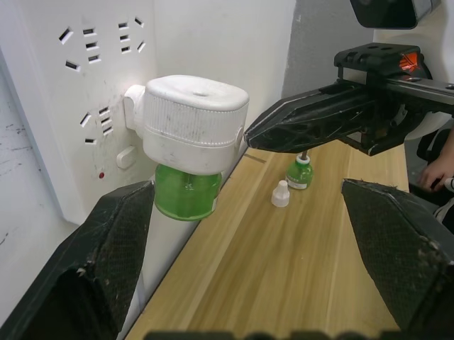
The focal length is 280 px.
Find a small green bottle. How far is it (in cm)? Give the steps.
Location: (299, 173)
Edge pixels: (286, 171), (312, 171)
Span in pixels = 312 - 286 = 26 px
True span ≈ 4.2 cm
Depth = focal length · true span / span in pixels = 280 · 4.2 / 26 = 45.2 cm
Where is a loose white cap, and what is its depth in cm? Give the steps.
Location: (281, 193)
Edge pixels: (280, 180), (280, 207)
Span in pixels = 207 - 180 = 27 px
True span ≈ 4.2 cm
Depth = focal length · true span / span in pixels = 280 · 4.2 / 27 = 43.6 cm
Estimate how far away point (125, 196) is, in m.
0.078
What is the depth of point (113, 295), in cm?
6.7
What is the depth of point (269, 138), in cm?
13.5
